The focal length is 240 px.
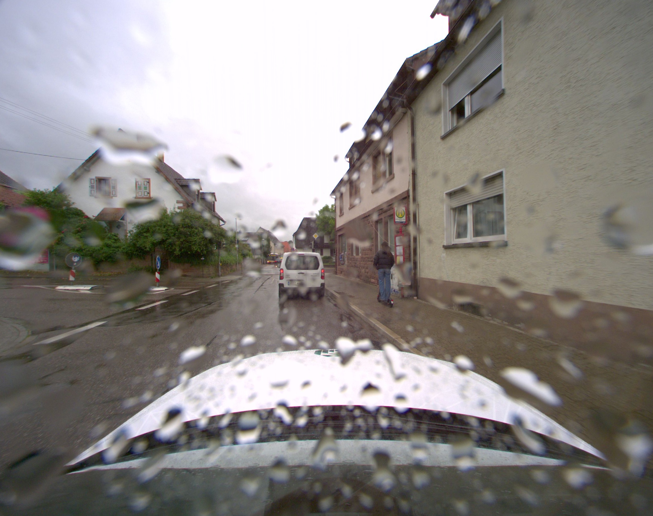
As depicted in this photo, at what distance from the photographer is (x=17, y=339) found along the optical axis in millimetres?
5032

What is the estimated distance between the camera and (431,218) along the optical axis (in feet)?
23.3

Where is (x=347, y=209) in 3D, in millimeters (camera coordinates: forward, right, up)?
(16413, 1087, 3115)

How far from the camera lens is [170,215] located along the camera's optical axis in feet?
66.5

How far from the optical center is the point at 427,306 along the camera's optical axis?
6728mm

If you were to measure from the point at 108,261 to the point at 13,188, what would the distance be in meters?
16.4

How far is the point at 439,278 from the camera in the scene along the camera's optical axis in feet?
22.3

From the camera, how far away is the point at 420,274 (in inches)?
304

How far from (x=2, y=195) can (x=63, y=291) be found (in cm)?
1882

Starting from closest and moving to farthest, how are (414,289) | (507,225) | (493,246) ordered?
1. (507,225)
2. (493,246)
3. (414,289)

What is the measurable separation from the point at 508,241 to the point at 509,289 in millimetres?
904

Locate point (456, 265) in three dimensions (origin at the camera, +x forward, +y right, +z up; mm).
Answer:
(6074, 3128, -232)

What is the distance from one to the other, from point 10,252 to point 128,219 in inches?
276

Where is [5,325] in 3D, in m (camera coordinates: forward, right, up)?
(5.86, -7.80, -1.64)

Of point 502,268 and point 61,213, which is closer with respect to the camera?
point 502,268

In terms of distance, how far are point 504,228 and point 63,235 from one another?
82.3ft

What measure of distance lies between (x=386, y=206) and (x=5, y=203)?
28.4 metres

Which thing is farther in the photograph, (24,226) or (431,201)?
(24,226)

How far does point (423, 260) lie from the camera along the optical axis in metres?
7.55

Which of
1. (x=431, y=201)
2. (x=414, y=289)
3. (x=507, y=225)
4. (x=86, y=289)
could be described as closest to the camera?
(x=507, y=225)

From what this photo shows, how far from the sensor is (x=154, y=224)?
1685 cm

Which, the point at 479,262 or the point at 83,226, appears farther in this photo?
the point at 83,226

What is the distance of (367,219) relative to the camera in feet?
41.3
